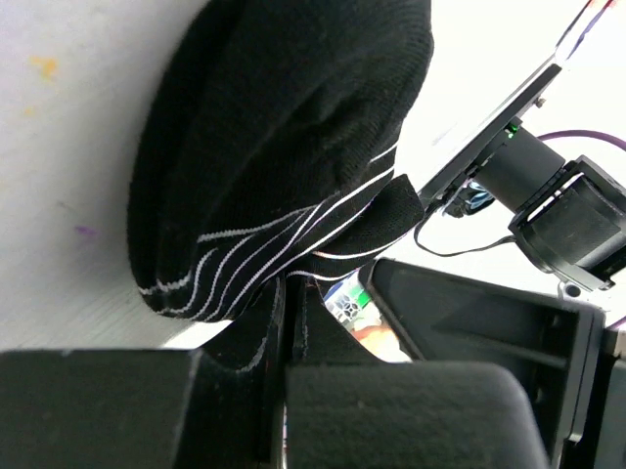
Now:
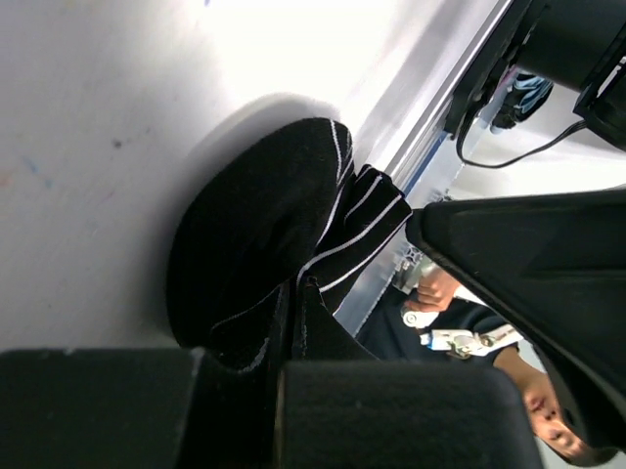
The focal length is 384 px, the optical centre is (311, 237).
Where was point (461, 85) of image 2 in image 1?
[429, 185]
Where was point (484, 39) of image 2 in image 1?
[453, 156]
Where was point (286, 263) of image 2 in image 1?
moved
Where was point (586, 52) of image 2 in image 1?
[523, 186]
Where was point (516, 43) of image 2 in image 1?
[477, 163]
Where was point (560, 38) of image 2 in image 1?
[508, 170]
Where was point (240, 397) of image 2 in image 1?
on the gripper
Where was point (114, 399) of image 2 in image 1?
on the gripper
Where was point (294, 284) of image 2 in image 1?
on the gripper
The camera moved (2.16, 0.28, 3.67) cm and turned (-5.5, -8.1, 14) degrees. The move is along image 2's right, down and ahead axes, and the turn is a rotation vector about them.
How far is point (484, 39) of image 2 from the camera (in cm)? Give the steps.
Same point in image 1: (453, 156)
Lens distortion: small
Without the rotation = (453, 156) rotated by (5.5, 8.1, -14) degrees = (492, 68)
Disparity in y = 68 - 39 = 29 px
Pixels from centre = 68 - 237 = -169 px
Depth = (focal length * move down - pixels from centre * move ahead) / disparity = (384 * 0.28 - (-169) * 3.67) / 29 = (107.52 - (-620.23)) / 29 = 727.75 / 29 = 25.1 cm
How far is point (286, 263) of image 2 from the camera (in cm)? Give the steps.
Same point in image 1: it moved, so can't triangulate
Estimated depth ~ 11.1 cm
